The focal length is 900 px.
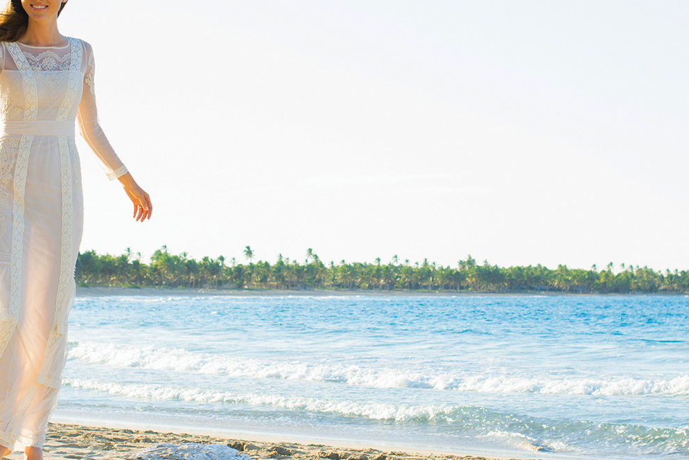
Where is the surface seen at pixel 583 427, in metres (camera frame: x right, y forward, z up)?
(2.60, 9.87, -2.14)

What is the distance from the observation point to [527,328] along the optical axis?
35.2m

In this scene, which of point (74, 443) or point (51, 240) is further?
point (74, 443)

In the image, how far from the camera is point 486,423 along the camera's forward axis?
10.1m

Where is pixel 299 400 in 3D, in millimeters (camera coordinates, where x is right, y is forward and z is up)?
(-578, 11716, -2203)

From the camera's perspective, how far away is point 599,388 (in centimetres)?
1385

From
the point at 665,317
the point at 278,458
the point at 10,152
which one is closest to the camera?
the point at 10,152

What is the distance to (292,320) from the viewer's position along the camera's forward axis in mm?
38792

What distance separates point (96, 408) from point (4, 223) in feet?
23.8

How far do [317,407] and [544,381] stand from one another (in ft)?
16.0

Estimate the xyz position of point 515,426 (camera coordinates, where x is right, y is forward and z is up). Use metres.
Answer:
(1.87, 9.94, -2.15)

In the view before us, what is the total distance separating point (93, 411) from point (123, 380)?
3.59 m

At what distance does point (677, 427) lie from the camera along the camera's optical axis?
986 cm

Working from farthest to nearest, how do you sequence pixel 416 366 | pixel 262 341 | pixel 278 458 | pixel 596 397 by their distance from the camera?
pixel 262 341
pixel 416 366
pixel 596 397
pixel 278 458

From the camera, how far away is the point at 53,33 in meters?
4.16

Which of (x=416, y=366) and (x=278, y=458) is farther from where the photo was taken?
(x=416, y=366)

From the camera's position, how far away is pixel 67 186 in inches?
162

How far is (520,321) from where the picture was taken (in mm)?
42084

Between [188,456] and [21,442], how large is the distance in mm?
1182

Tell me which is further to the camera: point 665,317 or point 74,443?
point 665,317

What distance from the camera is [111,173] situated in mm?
4498

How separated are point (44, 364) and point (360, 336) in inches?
888

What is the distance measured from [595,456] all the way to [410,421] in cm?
255
